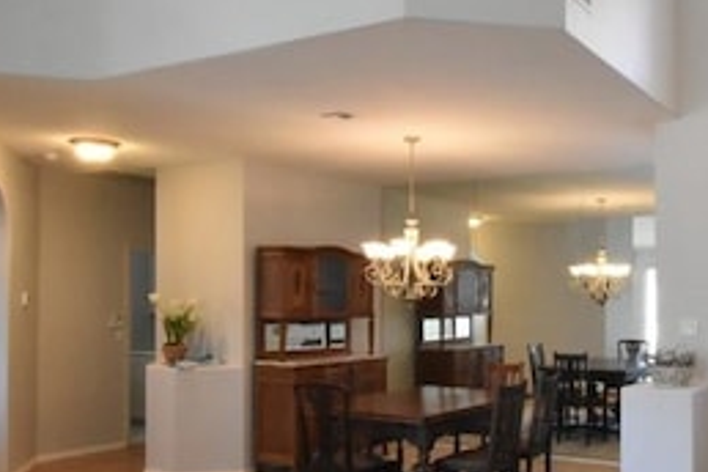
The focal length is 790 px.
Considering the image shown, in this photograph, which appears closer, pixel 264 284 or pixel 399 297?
pixel 264 284

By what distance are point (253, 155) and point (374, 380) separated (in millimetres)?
2499

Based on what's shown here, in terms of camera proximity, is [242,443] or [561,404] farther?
[561,404]

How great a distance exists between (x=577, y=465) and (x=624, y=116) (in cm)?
340

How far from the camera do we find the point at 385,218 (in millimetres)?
8677

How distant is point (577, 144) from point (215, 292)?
11.1 ft

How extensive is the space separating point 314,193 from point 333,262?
2.31 feet

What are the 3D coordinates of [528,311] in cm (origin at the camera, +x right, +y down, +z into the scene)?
(267, 115, 1151)

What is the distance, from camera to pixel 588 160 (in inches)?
261

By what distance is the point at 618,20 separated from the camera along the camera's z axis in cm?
403

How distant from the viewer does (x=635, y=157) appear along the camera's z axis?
6.39 m

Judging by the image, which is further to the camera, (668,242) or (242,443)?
(242,443)

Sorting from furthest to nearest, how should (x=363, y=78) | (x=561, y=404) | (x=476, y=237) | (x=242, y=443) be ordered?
(x=476, y=237) → (x=561, y=404) → (x=242, y=443) → (x=363, y=78)

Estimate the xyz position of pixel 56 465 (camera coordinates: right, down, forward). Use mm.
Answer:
(-2697, 2155, 7643)

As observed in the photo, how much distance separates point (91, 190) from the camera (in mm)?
8526

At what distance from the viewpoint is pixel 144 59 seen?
4452 mm

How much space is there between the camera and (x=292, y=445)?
22.0 ft

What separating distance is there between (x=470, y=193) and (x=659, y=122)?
4.10m

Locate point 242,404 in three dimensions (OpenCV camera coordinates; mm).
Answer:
(-917, 1481, 6929)

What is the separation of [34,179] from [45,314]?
1.26 meters

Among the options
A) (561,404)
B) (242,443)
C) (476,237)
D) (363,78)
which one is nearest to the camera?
(363,78)

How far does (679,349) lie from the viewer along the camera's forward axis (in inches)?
186

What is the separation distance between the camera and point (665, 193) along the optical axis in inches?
193
